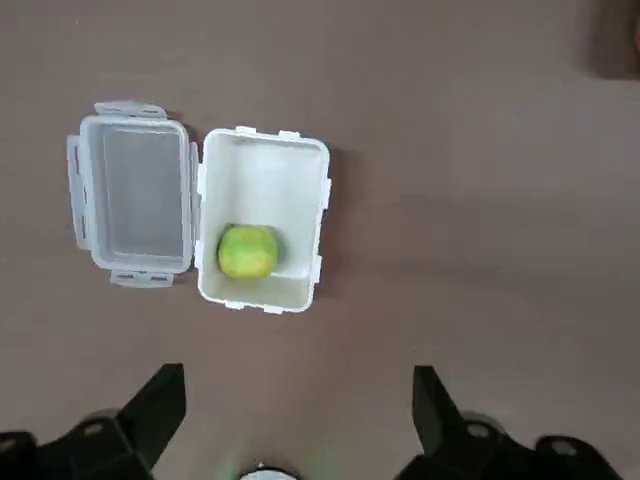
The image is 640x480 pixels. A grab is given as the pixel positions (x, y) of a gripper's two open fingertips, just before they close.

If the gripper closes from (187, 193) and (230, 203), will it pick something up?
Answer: Yes

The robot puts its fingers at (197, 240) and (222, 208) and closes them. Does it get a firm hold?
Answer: No

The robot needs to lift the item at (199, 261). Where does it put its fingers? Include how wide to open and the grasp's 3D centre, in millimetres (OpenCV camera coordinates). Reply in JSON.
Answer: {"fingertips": [[307, 211], [337, 210]], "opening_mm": 39, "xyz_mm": [1, -45, 502]}

